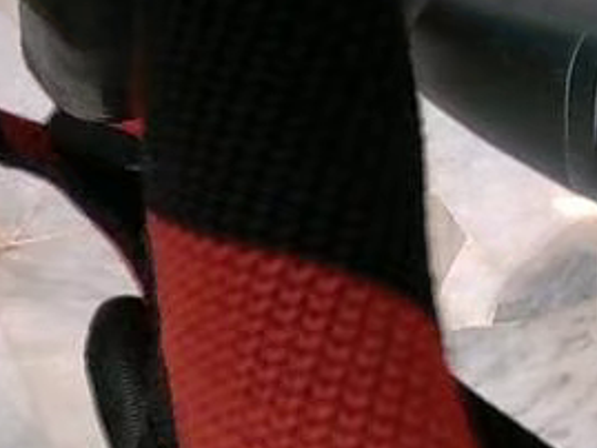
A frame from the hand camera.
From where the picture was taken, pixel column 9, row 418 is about 92.5 cm away.
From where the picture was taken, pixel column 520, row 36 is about 31.8 cm away.
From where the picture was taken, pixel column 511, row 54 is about 32.2 cm away.
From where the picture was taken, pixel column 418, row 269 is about 5.5 cm away.
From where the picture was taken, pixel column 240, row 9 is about 4.9 cm away.
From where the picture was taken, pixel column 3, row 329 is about 88.7 cm away.
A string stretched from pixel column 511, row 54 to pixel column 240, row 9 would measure 28.6 cm.
